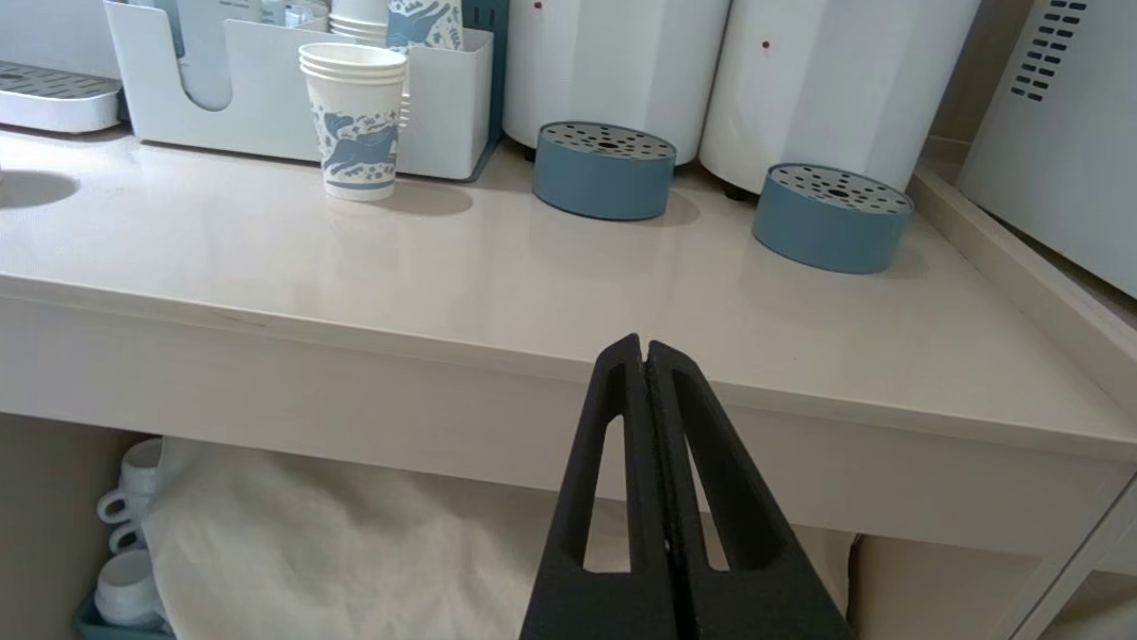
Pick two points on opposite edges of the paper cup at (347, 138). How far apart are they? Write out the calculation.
Actual size ~ 10.8 cm
Opposite edges: (343, 198), (354, 46)
Apparent size = sqrt((354 - 343)**2 + (198 - 46)**2) = 152 px
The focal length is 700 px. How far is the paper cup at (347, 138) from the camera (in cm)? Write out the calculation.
Distance = focal length * actual size / apparent size = 700 * 10.8 / 152 = 49.7 cm
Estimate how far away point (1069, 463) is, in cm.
40.4
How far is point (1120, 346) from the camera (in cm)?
42.3
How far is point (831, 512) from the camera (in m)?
0.437
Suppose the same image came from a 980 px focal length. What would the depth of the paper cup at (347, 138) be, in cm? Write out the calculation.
Distance = focal length * actual size / apparent size = 980 * 10.8 / 152 = 69.6 cm
